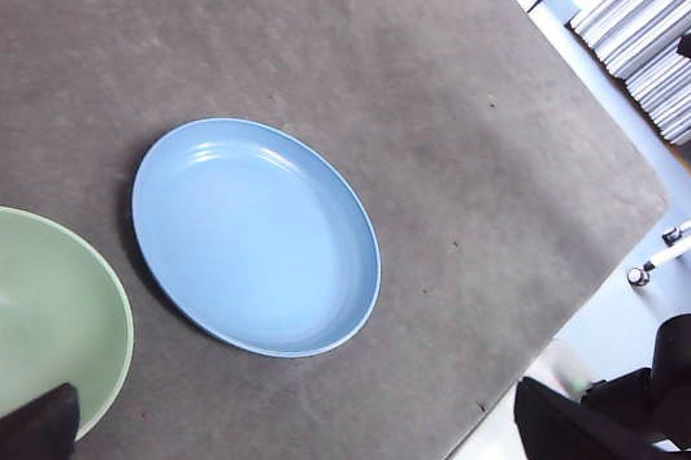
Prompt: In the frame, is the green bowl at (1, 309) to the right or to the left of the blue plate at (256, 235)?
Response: Left.

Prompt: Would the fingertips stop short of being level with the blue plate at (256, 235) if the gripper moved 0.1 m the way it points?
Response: Yep.

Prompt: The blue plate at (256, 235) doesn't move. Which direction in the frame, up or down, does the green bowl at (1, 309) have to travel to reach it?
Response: Up.

